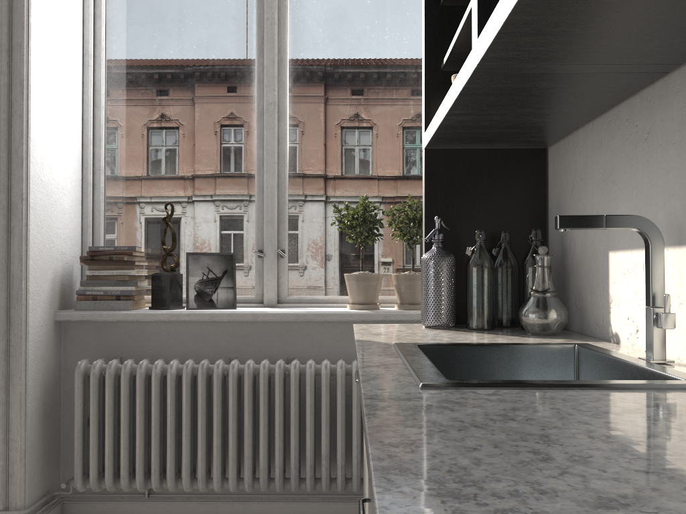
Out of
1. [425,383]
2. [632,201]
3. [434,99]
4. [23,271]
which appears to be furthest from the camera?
[23,271]

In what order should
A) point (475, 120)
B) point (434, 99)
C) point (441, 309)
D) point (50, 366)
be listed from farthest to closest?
point (50, 366) → point (434, 99) → point (441, 309) → point (475, 120)

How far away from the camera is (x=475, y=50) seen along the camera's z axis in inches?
46.0

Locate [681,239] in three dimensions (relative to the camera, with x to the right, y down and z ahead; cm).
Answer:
(67, -5, 118)

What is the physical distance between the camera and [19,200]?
234cm

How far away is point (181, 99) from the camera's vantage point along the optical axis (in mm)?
2862

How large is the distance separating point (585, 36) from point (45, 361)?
92.4 inches

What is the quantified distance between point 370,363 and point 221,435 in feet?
4.89

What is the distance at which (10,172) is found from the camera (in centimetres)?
234

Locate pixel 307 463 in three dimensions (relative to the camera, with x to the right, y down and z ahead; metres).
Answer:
(-0.15, 0.82, 2.42)

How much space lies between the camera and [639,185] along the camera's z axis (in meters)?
1.35

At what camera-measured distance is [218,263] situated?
2714 millimetres

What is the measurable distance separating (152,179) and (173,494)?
1.44 m

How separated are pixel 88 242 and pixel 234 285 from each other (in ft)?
2.43

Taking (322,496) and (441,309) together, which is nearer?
(441,309)

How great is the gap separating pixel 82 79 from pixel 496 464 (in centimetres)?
286

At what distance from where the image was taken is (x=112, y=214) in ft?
9.38

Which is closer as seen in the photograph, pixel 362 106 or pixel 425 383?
pixel 425 383

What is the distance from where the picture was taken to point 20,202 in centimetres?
234

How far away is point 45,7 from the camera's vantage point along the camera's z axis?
2.47 m

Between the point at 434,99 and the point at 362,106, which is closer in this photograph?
the point at 434,99

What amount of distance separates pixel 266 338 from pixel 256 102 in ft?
3.69

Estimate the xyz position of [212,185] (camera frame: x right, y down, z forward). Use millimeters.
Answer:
(-626, -371, 2856)
